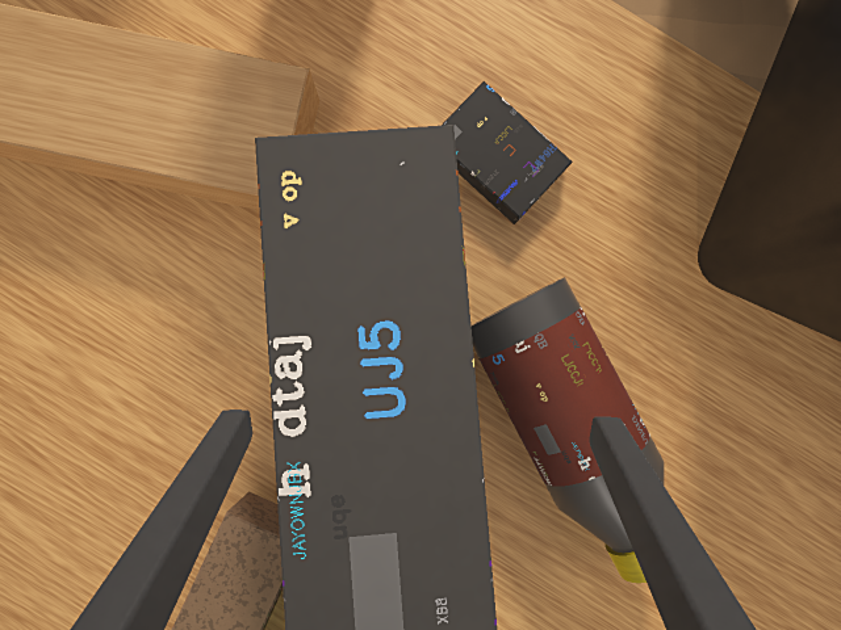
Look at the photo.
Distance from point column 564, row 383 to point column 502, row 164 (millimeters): 112 mm
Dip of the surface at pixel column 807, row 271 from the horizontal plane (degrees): 90 degrees
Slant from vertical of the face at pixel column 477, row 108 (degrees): 90 degrees
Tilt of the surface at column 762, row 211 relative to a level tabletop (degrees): 90 degrees
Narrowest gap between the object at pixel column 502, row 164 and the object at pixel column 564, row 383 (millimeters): 35 mm
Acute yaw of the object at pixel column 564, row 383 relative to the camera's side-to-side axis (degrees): 62 degrees
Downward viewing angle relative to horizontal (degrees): 86 degrees
